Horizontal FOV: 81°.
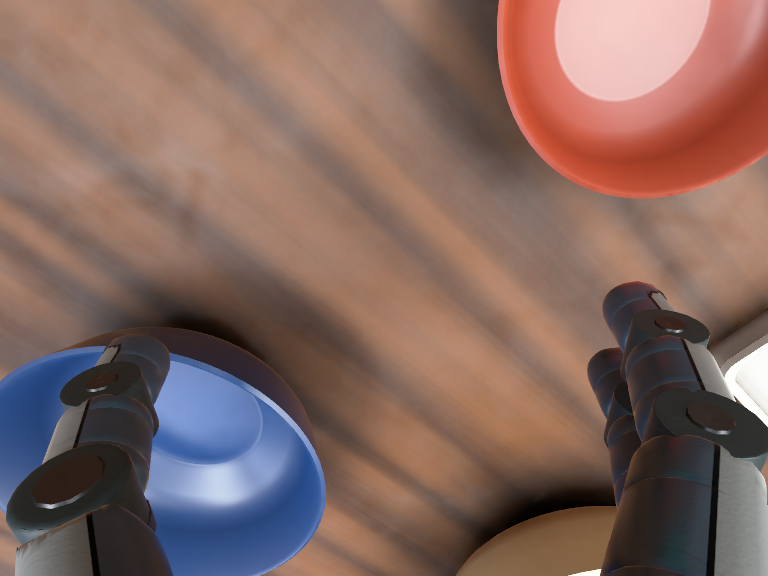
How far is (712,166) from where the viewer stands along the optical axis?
0.151m

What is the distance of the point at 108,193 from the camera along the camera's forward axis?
7.56 inches

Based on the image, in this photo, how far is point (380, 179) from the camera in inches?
7.48

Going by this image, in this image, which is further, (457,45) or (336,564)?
(336,564)

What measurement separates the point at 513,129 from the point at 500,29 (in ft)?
0.184

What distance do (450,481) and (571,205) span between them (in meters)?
0.176

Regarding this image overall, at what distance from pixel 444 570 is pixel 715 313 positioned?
0.238 m

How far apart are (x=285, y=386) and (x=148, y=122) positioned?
0.405 feet

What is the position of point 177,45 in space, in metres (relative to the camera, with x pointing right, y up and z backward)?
(-0.077, 0.090, -0.167)

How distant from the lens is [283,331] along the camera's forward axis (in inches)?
8.80

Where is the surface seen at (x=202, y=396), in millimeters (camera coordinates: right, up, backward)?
(-94, -56, -233)

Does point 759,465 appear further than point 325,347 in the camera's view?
No

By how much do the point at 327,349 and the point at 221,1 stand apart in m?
0.153

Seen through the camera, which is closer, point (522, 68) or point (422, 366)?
point (522, 68)

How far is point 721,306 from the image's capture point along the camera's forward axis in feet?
0.717

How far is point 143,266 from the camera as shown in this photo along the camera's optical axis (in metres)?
0.207

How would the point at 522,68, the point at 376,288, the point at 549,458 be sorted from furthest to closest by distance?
the point at 549,458
the point at 376,288
the point at 522,68

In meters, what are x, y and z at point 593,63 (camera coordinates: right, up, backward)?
(0.077, 0.082, -0.164)

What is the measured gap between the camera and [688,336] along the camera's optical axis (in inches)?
3.41

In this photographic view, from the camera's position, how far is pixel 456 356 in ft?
0.757

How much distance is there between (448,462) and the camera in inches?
10.43

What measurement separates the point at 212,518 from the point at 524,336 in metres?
0.199

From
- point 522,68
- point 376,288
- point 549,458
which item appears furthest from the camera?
point 549,458
